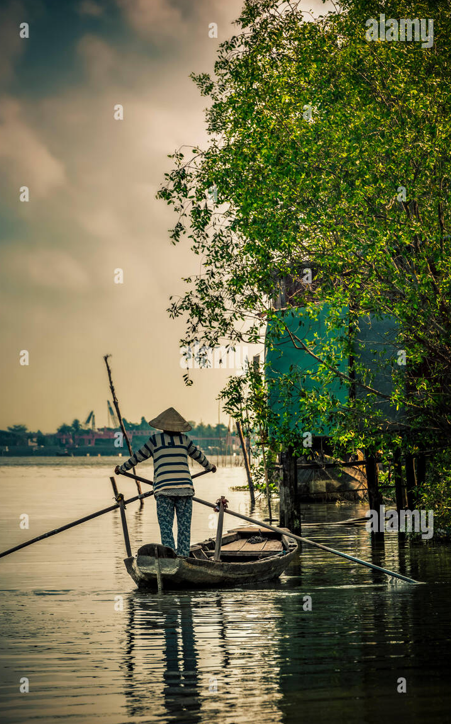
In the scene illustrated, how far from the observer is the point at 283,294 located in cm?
2507

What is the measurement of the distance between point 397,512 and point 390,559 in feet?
24.0

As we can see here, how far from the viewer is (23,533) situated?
96.6 ft

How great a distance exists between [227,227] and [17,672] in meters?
13.5

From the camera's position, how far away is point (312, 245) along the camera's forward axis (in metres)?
19.1

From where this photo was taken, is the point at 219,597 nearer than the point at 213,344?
Yes

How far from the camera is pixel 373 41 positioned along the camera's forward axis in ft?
63.1

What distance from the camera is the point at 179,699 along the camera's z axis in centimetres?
794

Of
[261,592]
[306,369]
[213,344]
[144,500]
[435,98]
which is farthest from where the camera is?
[144,500]

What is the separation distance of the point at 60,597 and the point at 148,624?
3.43m

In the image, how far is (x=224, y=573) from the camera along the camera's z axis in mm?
14633

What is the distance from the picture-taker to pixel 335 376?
65.6 ft

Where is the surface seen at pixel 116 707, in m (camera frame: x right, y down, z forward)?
(-0.96, 3.04, 7.75)

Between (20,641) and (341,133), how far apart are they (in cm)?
1218

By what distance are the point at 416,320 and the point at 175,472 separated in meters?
7.70

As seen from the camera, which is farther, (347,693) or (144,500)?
(144,500)

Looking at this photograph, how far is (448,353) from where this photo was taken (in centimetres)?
1964

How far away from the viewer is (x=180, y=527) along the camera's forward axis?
14567 millimetres

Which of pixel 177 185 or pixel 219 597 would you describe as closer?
pixel 219 597

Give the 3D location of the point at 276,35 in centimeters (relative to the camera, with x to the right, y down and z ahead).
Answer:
(115, -736, 2038)

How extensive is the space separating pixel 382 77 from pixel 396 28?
1.14 metres

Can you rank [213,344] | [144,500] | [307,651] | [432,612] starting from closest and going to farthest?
[307,651] < [432,612] < [213,344] < [144,500]

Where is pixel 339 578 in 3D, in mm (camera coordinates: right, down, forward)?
(2132, 4035, 16530)
